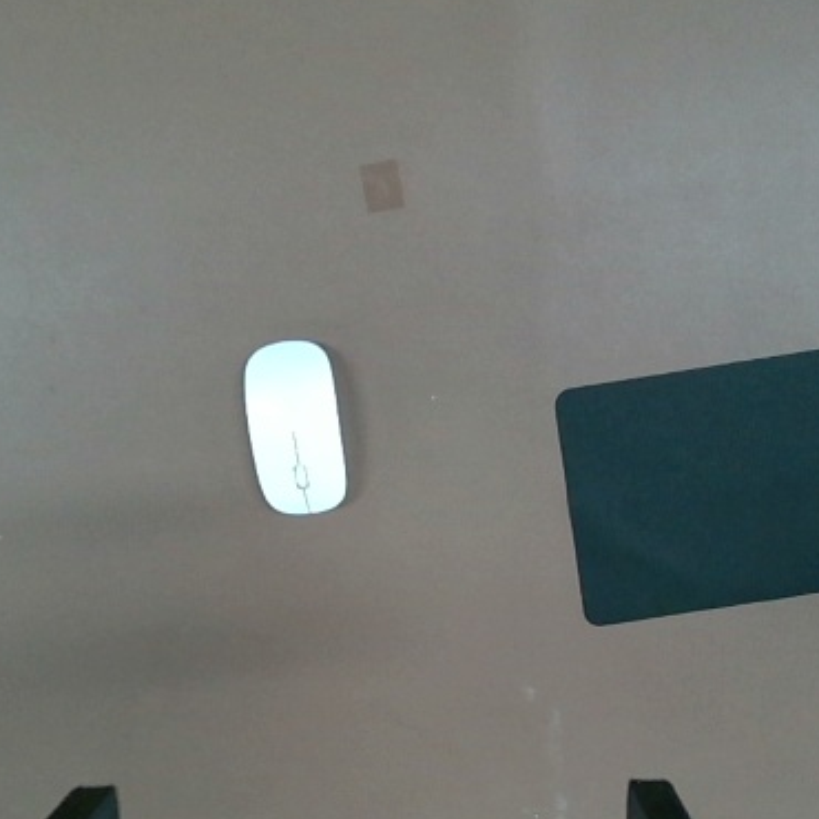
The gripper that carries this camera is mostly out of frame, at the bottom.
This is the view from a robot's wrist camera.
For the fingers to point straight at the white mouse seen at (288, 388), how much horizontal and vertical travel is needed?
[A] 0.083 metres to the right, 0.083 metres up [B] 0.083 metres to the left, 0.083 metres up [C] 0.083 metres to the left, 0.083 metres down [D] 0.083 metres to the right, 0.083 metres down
B
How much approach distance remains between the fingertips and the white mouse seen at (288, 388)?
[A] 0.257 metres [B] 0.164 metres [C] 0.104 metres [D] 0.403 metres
D
